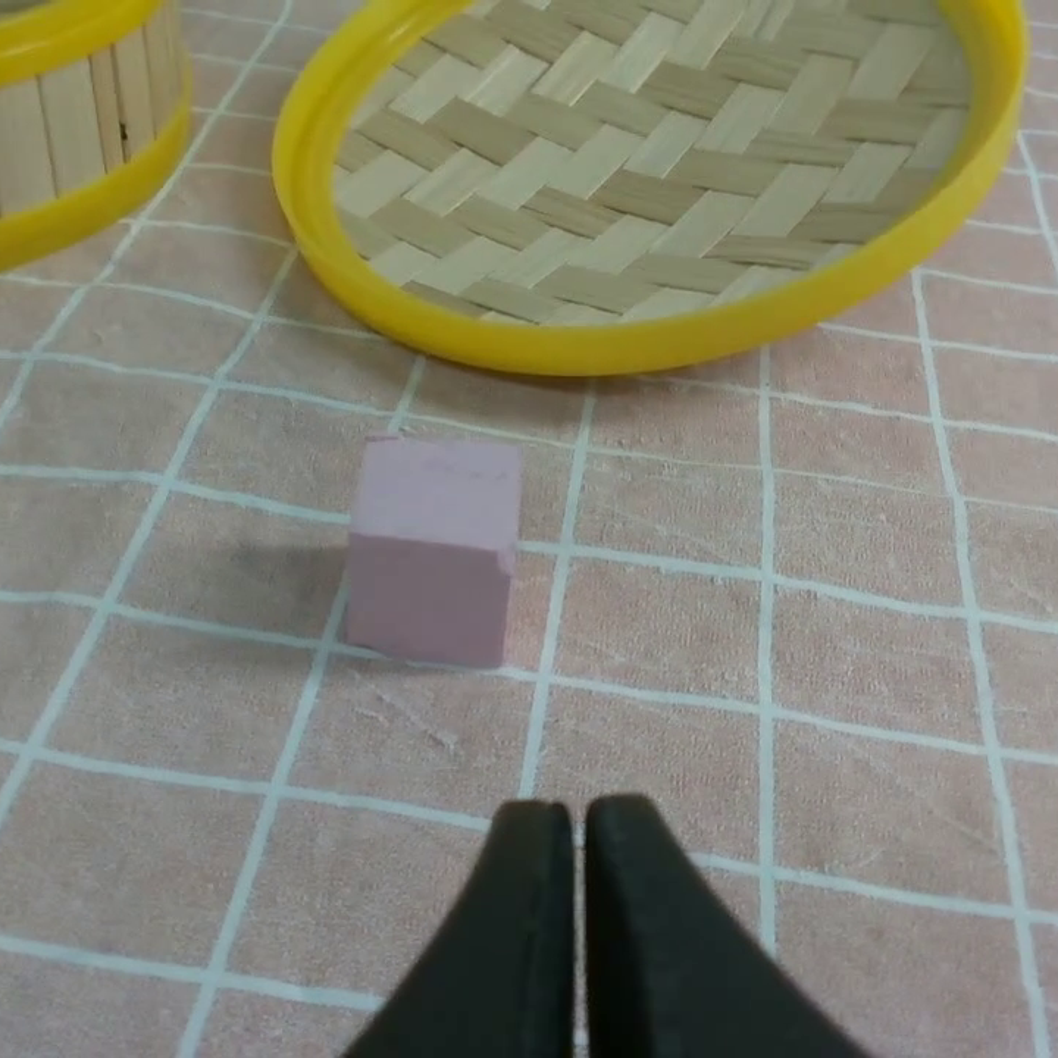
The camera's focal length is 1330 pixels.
The pink cube at pixel [437, 494], length end to end?
Answer: 4.8 centimetres
Verify: width of the pink cube at pixel [437, 494] > 1.5 centimetres? Reply YES or NO.
Answer: YES
From where this photo was taken, how far away is the pink cube at pixel [437, 494]?
Answer: 27.7 centimetres
